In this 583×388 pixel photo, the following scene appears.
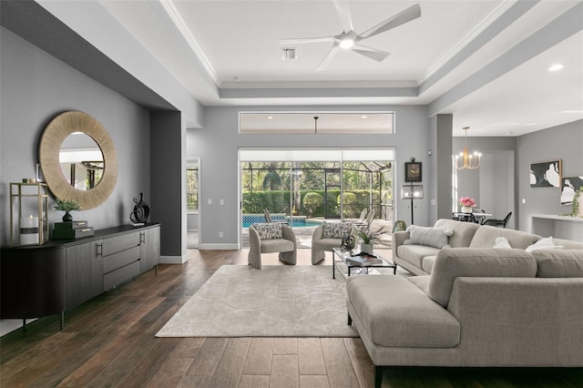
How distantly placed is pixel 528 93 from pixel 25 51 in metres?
6.85

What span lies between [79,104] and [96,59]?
2.39 ft

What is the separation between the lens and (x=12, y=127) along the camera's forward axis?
9.61 feet

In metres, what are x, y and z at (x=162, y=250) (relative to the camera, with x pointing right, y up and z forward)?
(-2.31, -1.02, 5.80)

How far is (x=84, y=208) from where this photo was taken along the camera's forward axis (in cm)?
397

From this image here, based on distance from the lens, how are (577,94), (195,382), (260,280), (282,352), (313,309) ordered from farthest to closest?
1. (577,94)
2. (260,280)
3. (313,309)
4. (282,352)
5. (195,382)

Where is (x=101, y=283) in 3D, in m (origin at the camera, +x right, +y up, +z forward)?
(-2.05, -0.97, 3.50)

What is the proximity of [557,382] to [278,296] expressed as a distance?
8.42ft

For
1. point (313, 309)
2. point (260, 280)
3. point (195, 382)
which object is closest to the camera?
point (195, 382)

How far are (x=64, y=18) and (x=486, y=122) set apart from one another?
320 inches

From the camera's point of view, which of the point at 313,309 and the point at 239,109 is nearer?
the point at 313,309

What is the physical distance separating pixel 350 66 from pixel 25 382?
5.64 metres

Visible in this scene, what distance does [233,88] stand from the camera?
6.49m

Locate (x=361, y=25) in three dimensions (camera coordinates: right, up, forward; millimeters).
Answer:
(923, 2239, 4293)

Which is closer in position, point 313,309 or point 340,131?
point 313,309

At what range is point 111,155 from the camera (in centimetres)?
455

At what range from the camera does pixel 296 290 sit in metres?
4.10

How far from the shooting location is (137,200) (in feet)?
17.3

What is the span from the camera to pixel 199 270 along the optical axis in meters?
5.25

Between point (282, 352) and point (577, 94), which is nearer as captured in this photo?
point (282, 352)

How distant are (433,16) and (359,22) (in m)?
0.90

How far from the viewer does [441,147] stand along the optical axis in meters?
6.72

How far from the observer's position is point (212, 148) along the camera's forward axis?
7.09 m
